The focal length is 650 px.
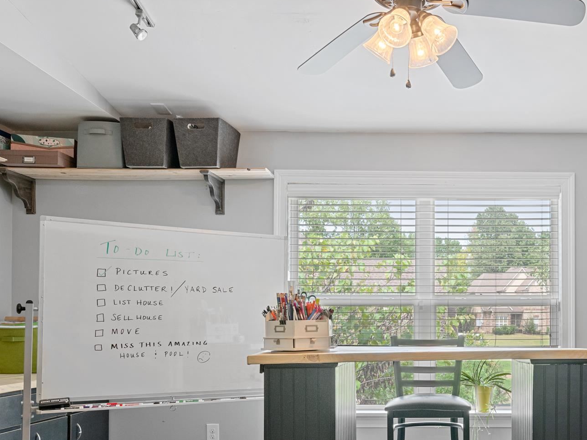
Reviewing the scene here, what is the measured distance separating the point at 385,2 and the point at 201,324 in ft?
6.34

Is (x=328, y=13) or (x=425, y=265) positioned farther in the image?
(x=425, y=265)

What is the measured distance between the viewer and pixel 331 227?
4314 millimetres

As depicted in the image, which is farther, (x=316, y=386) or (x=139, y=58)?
(x=139, y=58)

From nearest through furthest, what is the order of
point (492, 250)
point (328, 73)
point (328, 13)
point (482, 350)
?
point (482, 350), point (328, 13), point (328, 73), point (492, 250)

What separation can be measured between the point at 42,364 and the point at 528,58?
105 inches

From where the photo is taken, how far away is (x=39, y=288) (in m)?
3.24

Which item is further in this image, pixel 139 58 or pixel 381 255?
pixel 381 255

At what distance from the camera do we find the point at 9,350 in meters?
3.90

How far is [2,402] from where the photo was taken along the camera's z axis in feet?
10.7

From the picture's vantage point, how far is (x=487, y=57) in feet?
10.1

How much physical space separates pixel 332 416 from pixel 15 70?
2.19 meters

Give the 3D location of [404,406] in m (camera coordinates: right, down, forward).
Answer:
(0.50, 0.85, 2.85)

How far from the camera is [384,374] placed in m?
4.14

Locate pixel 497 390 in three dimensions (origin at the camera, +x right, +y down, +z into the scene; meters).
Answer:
(1.31, 1.09, 3.90)

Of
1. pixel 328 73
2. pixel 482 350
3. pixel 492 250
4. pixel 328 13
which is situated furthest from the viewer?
pixel 492 250

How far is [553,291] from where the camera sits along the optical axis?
3979 mm

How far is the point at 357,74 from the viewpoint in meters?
3.40

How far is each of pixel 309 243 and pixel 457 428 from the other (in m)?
1.75

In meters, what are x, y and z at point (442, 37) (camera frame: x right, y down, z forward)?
(0.50, -0.59, 2.16)

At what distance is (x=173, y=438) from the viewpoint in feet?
13.8

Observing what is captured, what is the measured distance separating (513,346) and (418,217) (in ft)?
3.42

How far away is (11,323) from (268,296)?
148 centimetres
